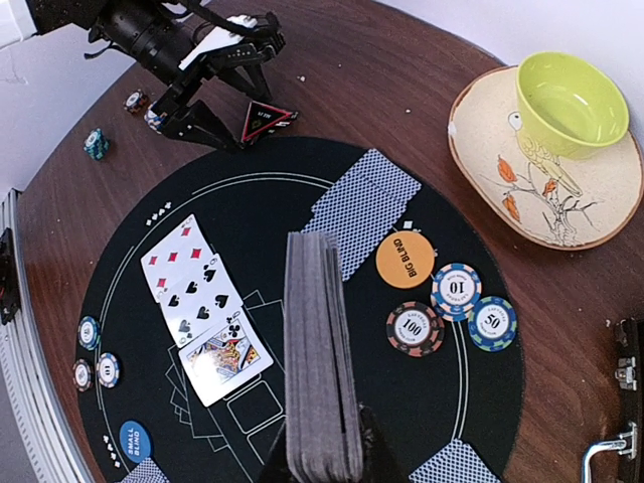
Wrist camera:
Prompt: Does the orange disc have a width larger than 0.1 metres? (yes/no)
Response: No.

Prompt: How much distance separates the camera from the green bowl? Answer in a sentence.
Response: Along the camera's viewing axis, the green bowl is 0.258 metres out.

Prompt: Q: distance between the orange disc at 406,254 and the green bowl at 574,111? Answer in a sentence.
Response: The direct distance between the orange disc at 406,254 and the green bowl at 574,111 works out to 0.224 metres.

